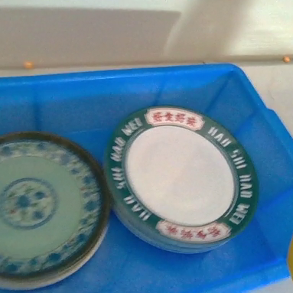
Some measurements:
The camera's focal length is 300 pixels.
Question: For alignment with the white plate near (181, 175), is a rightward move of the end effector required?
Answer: Yes.

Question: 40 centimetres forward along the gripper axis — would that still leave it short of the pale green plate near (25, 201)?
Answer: No.

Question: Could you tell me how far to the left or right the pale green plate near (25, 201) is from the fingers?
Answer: Left by 10.5 centimetres.

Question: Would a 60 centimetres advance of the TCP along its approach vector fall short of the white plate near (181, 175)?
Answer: No.

